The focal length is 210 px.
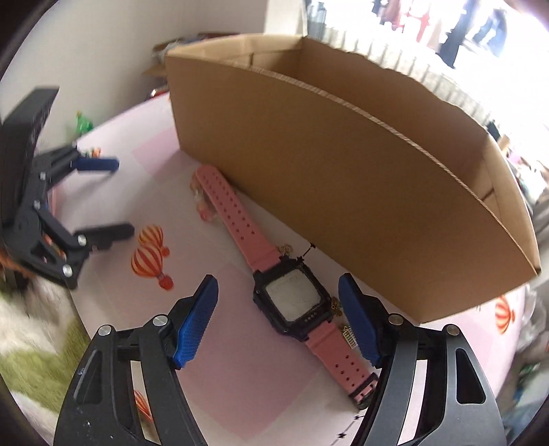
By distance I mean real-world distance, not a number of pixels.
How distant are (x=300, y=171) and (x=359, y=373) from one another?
14.3 centimetres

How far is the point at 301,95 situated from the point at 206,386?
0.590 ft

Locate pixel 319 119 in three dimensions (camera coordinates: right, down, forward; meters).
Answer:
(0.020, -0.054, 0.097)

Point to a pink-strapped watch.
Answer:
[292, 302]

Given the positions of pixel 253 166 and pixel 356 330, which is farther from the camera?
pixel 253 166

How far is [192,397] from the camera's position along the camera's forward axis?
95mm

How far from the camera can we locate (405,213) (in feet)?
0.322

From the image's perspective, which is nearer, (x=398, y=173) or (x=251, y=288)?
(x=398, y=173)

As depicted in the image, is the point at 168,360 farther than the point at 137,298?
No

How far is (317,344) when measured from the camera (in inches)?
4.74

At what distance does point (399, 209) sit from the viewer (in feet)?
0.325

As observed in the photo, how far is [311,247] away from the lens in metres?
0.169

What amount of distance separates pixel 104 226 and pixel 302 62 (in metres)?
0.339

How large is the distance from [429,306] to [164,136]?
1.092 feet

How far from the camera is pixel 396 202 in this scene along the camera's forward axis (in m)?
0.098

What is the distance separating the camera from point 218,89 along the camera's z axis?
4.90 inches

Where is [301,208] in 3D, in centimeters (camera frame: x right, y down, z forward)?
(1.6, -1.2, 15.2)

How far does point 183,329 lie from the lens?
0.219 ft
